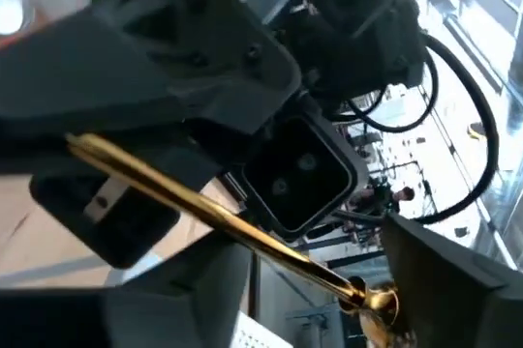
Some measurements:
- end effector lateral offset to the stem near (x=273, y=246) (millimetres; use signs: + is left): +16
